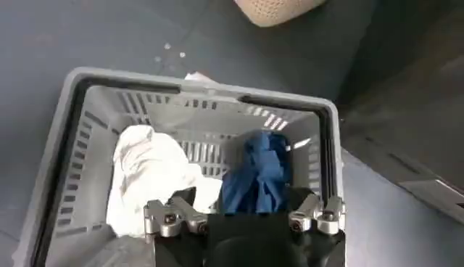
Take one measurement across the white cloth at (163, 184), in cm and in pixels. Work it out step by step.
Physical size ≈ 18.9 cm
Edge pixels: (113, 178), (219, 191)
Apparent size = √((219 - 113)² + (191 - 178)²) = 107 px
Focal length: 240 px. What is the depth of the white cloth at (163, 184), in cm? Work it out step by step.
Distance from the camera = focal length × physical size / apparent size = 240 × 18.9 / 107 = 42.4 cm
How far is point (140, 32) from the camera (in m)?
0.510
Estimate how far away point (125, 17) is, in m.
0.516
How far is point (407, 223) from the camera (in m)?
0.501
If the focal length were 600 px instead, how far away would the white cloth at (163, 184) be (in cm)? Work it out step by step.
Distance from the camera = focal length × physical size / apparent size = 600 × 18.9 / 107 = 106.0 cm
